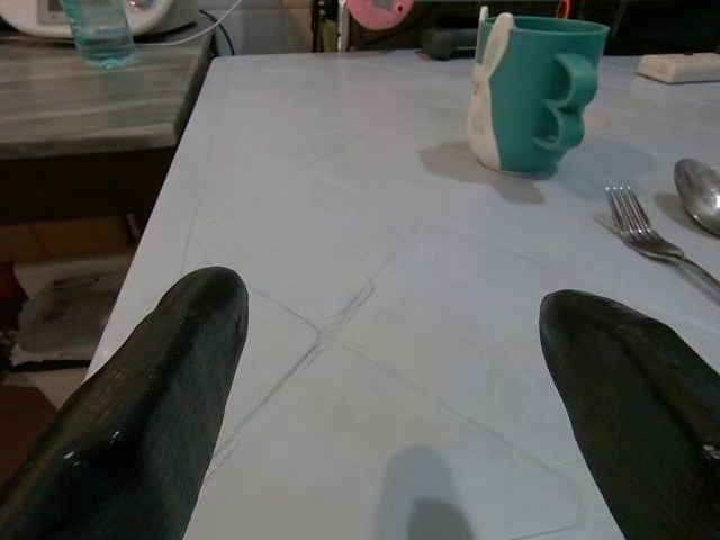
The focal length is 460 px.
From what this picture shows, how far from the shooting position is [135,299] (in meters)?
0.21

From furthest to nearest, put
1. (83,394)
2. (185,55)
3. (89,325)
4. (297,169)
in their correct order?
(89,325) → (185,55) → (297,169) → (83,394)

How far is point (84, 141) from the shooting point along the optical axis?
37.8 cm

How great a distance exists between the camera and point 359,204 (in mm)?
289

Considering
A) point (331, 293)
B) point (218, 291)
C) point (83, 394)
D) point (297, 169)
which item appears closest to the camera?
point (83, 394)

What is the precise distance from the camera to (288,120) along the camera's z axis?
42.0 cm

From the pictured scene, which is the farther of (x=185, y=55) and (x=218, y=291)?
(x=185, y=55)

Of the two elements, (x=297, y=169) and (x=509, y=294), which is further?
(x=297, y=169)

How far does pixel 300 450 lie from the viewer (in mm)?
150

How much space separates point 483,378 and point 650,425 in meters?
0.11

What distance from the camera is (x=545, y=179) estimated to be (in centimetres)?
31.9

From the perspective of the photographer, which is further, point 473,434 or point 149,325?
point 473,434

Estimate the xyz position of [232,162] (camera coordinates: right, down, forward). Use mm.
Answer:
(-98, -81, 342)

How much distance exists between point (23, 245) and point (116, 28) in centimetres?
55.8

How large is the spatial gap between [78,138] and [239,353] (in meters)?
0.37

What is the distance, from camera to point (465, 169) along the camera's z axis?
333 millimetres

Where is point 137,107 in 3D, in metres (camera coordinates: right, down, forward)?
(-0.216, -0.156, 0.436)

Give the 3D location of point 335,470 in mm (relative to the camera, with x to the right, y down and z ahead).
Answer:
(-9, 63, 144)

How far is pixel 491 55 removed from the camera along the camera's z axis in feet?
0.95

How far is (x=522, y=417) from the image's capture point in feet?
0.53

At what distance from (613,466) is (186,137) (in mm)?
394

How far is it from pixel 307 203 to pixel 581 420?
23.1 centimetres

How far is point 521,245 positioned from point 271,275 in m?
0.14
